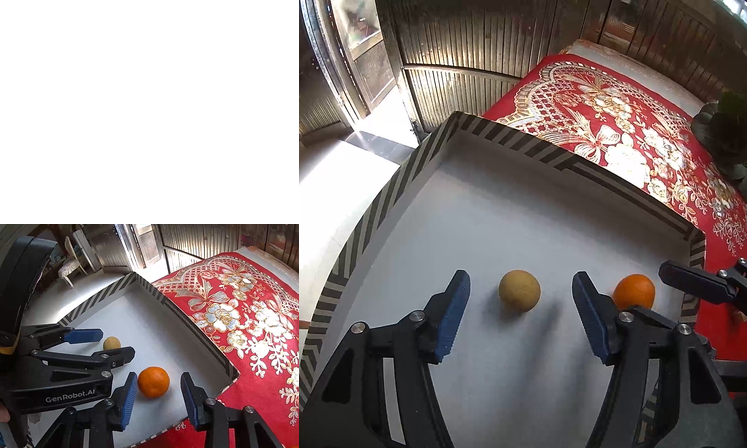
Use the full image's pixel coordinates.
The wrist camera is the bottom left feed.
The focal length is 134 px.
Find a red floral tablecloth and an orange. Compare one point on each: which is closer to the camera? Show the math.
Red floral tablecloth: pixel (253, 323), depth ≈ 15.2 cm
Orange: pixel (153, 382), depth ≈ 12.1 cm
Compare the depths: 12.1 < 15.2
Closer: orange
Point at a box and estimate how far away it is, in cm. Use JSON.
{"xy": [147, 284], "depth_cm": 19.1}
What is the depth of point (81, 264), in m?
2.146
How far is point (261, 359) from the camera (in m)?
0.127
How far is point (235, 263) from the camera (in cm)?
22.8
